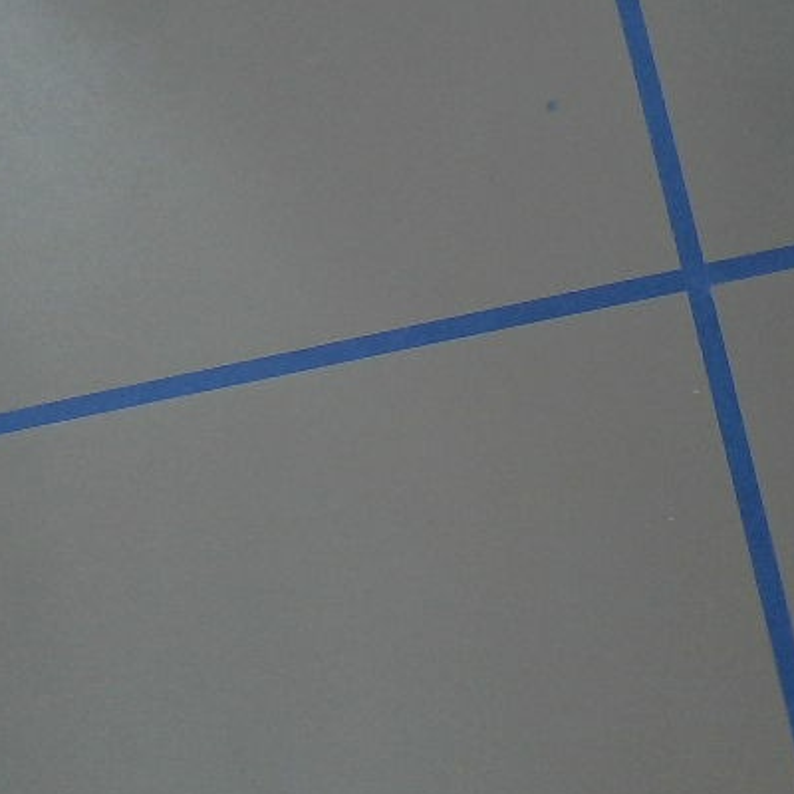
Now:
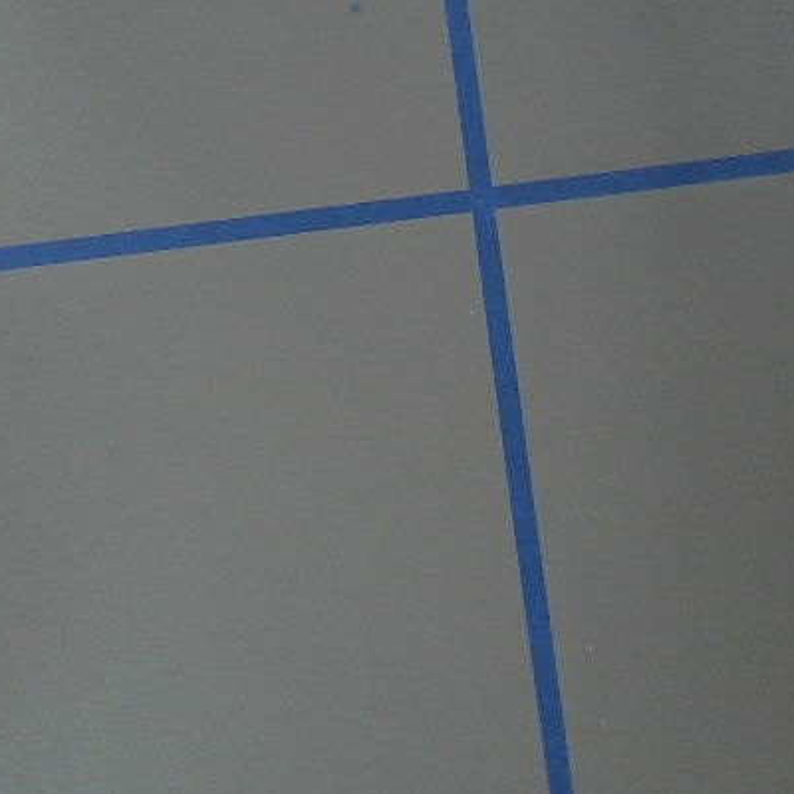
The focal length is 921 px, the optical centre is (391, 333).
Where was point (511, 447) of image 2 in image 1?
[750, 523]
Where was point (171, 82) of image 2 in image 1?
[384, 194]
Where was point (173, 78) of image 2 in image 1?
[386, 190]
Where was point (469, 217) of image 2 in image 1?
[684, 295]
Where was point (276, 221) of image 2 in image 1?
[493, 315]
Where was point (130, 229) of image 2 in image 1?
[356, 334]
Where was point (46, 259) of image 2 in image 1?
[281, 368]
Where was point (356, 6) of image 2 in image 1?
[552, 106]
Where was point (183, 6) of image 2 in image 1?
[390, 124]
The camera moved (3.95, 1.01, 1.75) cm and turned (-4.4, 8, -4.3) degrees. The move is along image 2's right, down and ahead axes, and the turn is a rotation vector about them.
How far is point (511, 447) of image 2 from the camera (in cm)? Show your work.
Same point in image 1: (750, 523)
Lens distortion: small
Corrected for the turn = (750, 523) rotated by (4.4, -8, 4.3) degrees = (593, 464)
Disparity in x = 593 - 511 = 82 px
Pixels from centre = 593 - 391 = 202 px
Depth = (focal length · move right - pixels from centre · move ahead) / disparity = (921 · 3.95 - 202 · 1.75) / 82 = (3637.95 - 353.5) / 82 = 3284.45 / 82 = 40.1 cm
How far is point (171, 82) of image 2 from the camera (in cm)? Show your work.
Same point in image 1: (384, 194)
Lens distortion: small
Corrected for the turn = (384, 194) rotated by (4.4, -8, 4.3) degrees = (267, 114)
Disparity in x = 267 - 171 = 96 px
Pixels from centre = 267 - 391 = -124 px
Depth = (focal length · move right - pixels from centre · move ahead) / disparity = (921 · 3.95 - (-124) · 1.75) / 96 = (3637.95 - (-217)) / 96 = 3854.95 / 96 = 40.2 cm
